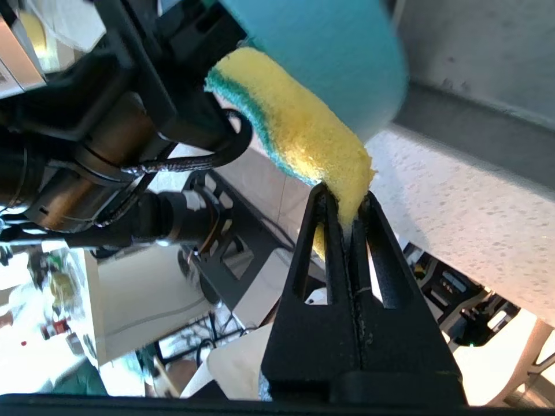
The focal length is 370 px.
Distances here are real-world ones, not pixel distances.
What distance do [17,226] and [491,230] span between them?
36.7 centimetres

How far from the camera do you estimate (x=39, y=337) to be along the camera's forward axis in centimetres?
163.5

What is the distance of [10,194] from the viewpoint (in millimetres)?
223

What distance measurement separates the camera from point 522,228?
29.0cm

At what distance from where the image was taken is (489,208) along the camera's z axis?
30.6 centimetres

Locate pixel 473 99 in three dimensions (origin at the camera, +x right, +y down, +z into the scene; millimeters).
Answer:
(266, -148, 484)

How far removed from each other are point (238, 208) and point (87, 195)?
372mm

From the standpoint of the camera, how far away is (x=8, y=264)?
14.357 ft

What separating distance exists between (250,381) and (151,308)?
1550mm

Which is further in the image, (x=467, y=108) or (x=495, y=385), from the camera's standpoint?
(x=495, y=385)

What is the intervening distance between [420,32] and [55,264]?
1.646 m

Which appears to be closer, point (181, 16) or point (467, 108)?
point (181, 16)

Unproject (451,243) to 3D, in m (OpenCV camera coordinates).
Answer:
(0.165, 0.034, 0.341)

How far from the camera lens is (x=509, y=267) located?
306mm

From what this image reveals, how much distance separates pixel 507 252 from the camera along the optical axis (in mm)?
304

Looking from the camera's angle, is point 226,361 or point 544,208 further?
point 226,361

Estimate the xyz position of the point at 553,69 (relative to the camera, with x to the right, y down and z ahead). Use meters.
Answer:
(0.325, -0.164, 0.412)

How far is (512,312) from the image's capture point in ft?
3.055

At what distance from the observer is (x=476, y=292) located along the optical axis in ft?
3.200

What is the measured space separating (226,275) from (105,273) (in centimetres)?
148.0

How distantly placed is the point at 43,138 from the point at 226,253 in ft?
1.378

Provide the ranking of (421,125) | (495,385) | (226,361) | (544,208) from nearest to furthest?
(544,208) → (226,361) → (421,125) → (495,385)

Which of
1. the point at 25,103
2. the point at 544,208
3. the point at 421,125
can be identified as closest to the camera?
the point at 25,103
